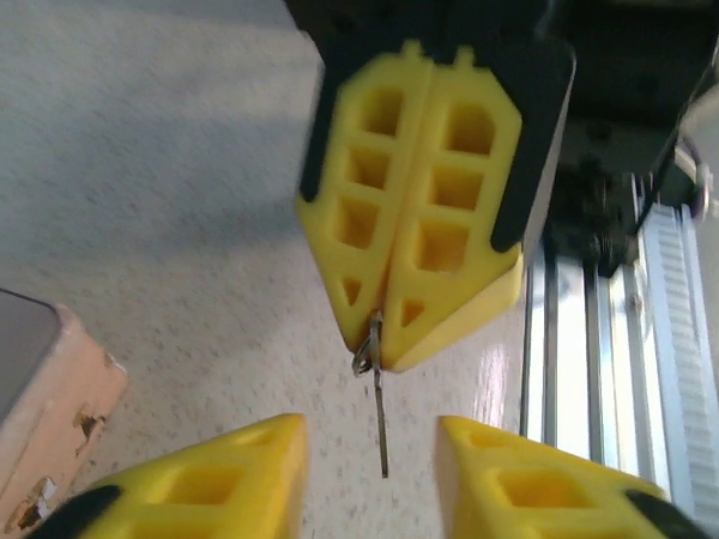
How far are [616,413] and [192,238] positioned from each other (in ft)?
1.00

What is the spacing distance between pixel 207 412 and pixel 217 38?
1.127 ft

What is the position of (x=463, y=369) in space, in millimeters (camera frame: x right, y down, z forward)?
(67, 64, 300)

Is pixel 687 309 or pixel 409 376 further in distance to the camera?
pixel 687 309

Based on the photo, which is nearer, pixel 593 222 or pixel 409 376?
pixel 409 376

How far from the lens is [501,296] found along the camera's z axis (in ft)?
0.32

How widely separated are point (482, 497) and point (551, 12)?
0.277ft

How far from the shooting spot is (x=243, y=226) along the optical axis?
0.34 metres

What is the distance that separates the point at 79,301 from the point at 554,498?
31.0cm

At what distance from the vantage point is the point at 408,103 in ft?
0.31

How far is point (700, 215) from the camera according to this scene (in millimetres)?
383

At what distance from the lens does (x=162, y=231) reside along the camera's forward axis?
1.079ft

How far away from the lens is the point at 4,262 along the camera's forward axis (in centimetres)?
30.6

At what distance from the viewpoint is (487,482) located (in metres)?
0.07

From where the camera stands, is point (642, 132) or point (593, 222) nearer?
point (642, 132)

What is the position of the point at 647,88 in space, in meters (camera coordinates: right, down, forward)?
(0.068, -0.043, 0.109)

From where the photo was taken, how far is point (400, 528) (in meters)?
0.25
